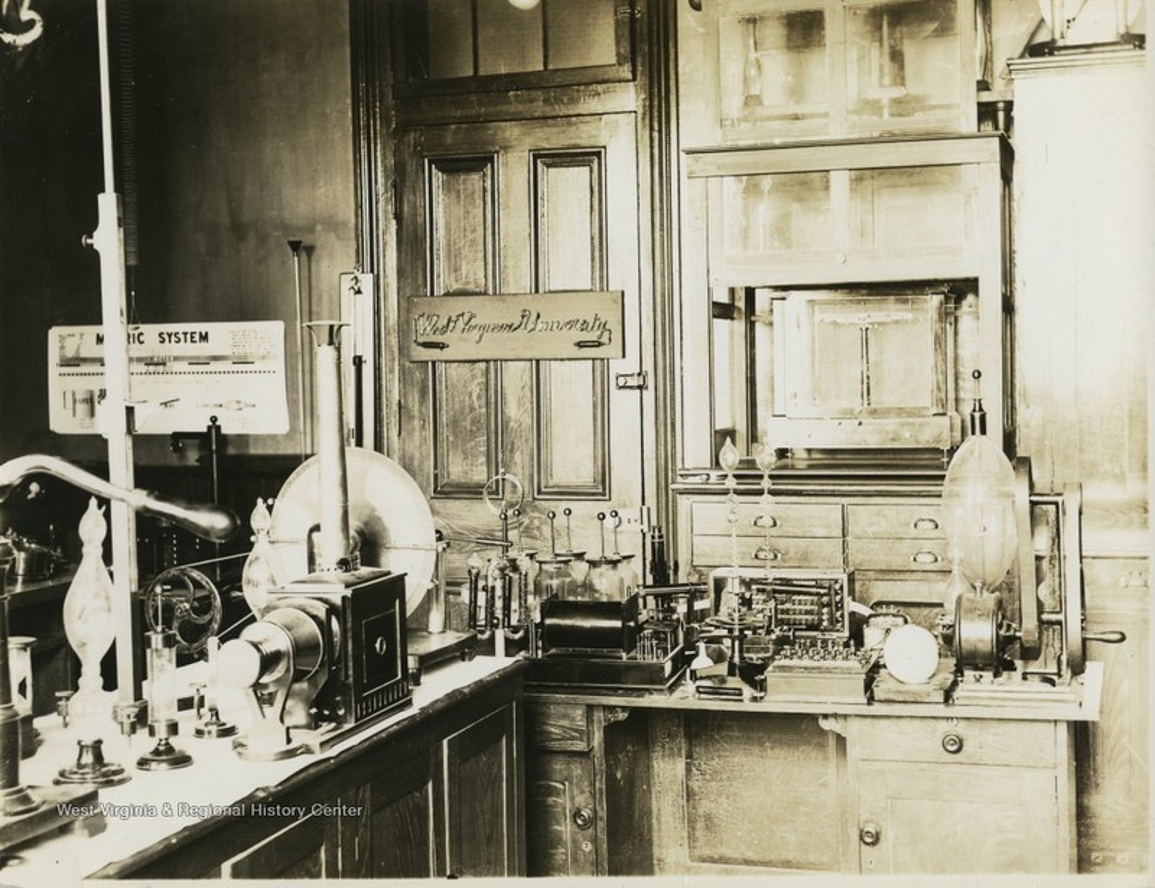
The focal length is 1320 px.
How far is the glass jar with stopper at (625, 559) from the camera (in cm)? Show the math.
Edges: (615, 508), (626, 599)
Real size ≈ 28.9 cm
Size in pixels = √((626 − 615)² + (599 − 508)²) = 92 px
Depth = focal length × real size ÷ size in pixels = 1320 × 28.9 ÷ 92 = 414.7 cm
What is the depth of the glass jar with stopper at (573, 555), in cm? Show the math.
Edges: (568, 507), (580, 596)
Real size ≈ 28.1 cm
Size in pixels = √((580 − 568)² + (596 − 507)²) = 90 px
Depth = focal length × real size ÷ size in pixels = 1320 × 28.1 ÷ 90 = 412.1 cm
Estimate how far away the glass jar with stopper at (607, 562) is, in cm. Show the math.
Edges: (602, 510), (608, 601)
Real size ≈ 28.0 cm
Size in pixels = √((608 − 602)² + (601 − 510)²) = 91 px
Depth = focal length × real size ÷ size in pixels = 1320 × 28.0 ÷ 91 = 406.2 cm
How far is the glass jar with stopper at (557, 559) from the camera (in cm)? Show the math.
Edges: (554, 510), (554, 598)
Real size ≈ 28.0 cm
Size in pixels = 598 − 510 = 88 px
Depth = focal length × real size ÷ size in pixels = 1320 × 28.0 ÷ 88 = 420.0 cm
